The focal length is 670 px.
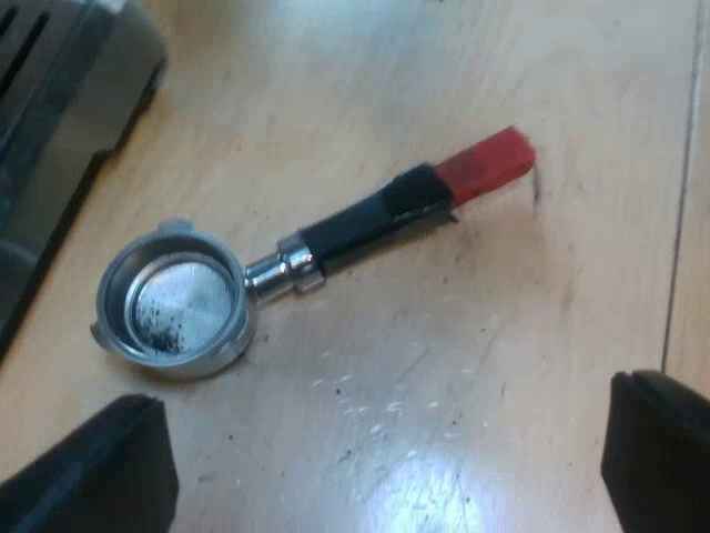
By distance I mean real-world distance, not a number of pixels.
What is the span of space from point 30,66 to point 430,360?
0.219 meters

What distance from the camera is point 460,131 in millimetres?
354

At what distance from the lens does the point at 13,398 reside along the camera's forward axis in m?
0.292

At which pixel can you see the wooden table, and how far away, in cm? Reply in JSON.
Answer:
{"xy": [444, 365], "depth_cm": 30.1}

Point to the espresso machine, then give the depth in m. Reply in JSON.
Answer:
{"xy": [61, 100], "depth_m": 0.297}

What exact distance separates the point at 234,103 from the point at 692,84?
0.812 ft

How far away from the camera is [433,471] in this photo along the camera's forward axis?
0.282 meters

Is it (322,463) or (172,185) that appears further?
(172,185)

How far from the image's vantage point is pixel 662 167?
345mm

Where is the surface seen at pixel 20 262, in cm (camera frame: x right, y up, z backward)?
(-14.4, 0.9, -28.5)

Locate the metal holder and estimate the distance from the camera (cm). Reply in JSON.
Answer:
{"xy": [178, 305], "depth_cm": 29.3}

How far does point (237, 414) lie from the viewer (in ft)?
0.954

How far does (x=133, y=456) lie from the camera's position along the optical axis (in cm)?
10.3

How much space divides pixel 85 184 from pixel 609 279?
10.21 inches

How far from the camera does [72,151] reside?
308 millimetres

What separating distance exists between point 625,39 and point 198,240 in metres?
0.265

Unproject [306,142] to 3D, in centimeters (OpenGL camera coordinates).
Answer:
(-3.0, 7.3, -35.1)

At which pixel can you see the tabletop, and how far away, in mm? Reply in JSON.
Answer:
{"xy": [679, 221], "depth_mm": 333}

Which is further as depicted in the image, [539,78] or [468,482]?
[539,78]

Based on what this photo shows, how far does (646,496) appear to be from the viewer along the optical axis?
0.106m

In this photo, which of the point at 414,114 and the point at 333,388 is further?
the point at 414,114
